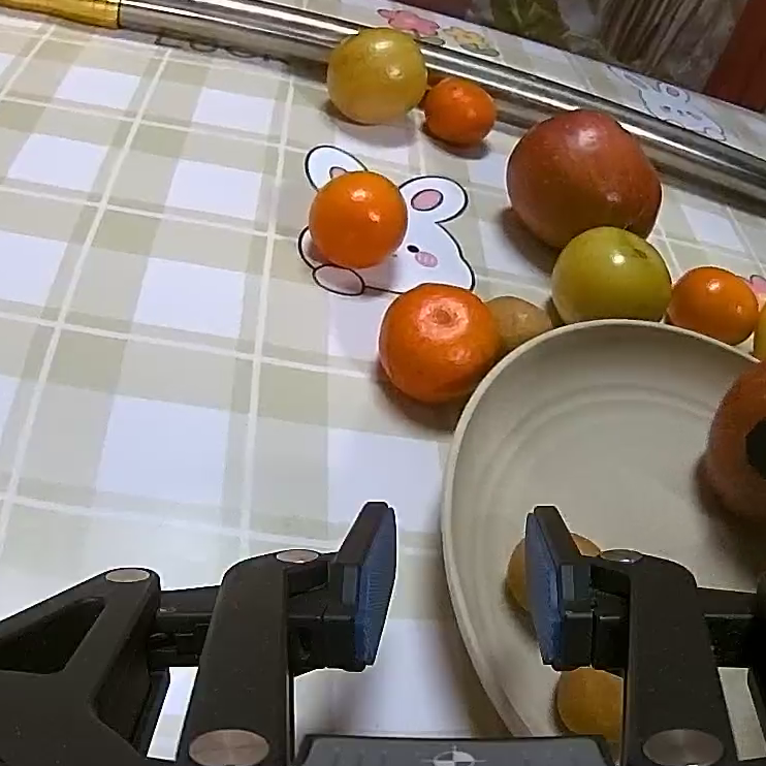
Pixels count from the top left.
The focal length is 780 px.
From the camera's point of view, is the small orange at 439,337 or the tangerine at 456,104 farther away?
tangerine
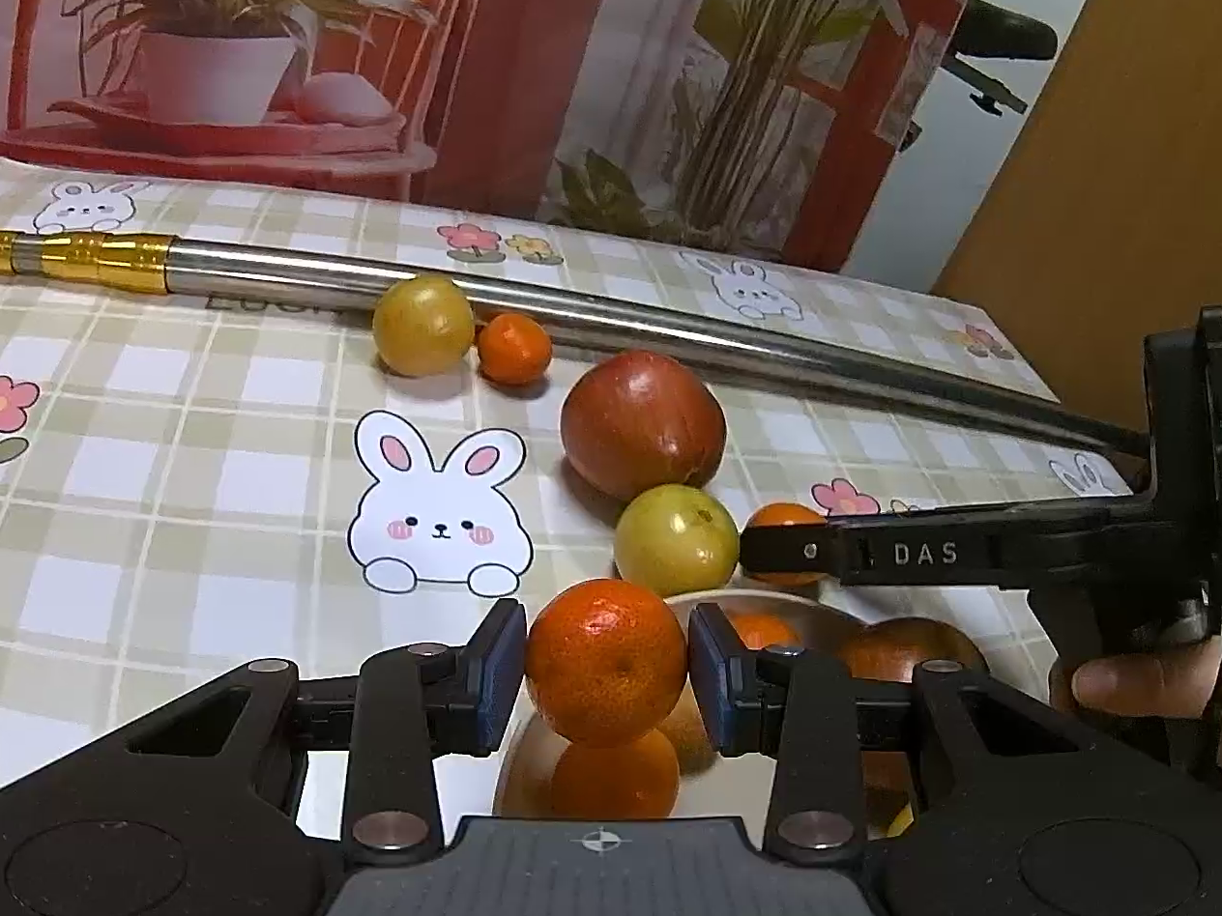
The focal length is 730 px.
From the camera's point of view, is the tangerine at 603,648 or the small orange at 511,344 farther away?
small orange
